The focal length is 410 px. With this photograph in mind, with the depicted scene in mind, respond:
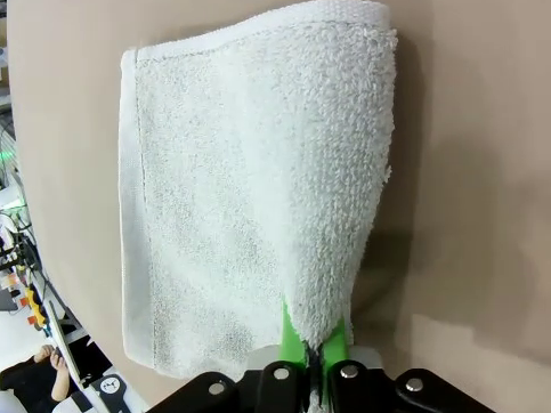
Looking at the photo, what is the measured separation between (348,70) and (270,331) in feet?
0.385

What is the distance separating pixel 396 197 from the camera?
0.137 m

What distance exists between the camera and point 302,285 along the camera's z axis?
0.130m

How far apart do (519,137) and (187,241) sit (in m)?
0.155

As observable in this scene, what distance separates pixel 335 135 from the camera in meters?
0.117

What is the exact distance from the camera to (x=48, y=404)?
6.074 ft

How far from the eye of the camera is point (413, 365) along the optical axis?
0.497 ft

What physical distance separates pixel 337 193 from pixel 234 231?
0.066 meters

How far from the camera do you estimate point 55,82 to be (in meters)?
0.359

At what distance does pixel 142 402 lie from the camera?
651mm

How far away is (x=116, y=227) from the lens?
0.325 metres

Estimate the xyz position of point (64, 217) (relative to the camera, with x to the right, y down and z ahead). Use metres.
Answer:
(-0.251, 0.012, 0.450)

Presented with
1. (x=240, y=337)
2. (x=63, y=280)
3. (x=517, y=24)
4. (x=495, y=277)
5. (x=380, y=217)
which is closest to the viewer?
(x=517, y=24)

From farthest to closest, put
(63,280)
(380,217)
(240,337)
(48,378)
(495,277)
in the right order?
(48,378) → (63,280) → (240,337) → (380,217) → (495,277)

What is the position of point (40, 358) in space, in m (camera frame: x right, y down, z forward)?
(-1.323, 0.838, 1.949)

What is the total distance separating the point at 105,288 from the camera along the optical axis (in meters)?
0.406

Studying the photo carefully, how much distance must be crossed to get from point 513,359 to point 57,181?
1.530ft

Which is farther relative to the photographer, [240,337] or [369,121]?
[240,337]

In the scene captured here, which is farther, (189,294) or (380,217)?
(189,294)

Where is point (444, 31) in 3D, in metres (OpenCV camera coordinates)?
(0.049, -0.052, 0.108)

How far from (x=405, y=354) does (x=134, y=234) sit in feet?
0.525

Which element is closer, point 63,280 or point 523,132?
point 523,132

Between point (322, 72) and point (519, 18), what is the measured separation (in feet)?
0.193
